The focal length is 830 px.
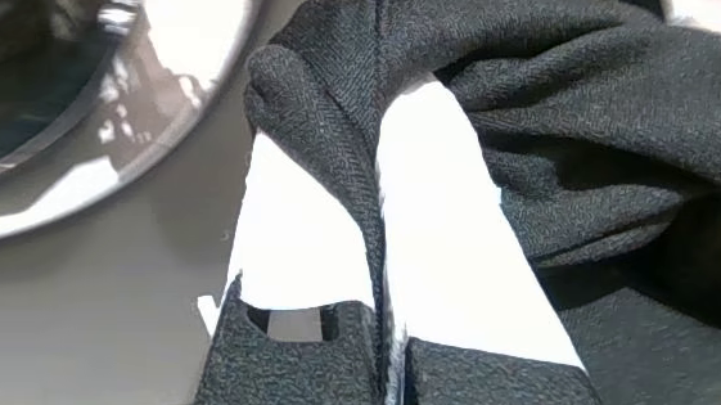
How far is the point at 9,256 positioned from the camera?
0.585 meters

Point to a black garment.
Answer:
(680,149)

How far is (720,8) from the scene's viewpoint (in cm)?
43.8

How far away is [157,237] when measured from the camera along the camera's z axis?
59.6cm

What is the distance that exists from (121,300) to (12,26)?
0.883 ft

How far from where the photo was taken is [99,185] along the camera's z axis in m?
0.531

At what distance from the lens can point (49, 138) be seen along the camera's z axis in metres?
0.499

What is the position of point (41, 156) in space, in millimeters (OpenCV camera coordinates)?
(-200, -29, 507)

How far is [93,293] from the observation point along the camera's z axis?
640 mm

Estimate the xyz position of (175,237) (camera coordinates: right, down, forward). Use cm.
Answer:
(-13.4, 2.5, 59.9)

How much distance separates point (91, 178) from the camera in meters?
0.524

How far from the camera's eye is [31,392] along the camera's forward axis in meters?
0.746
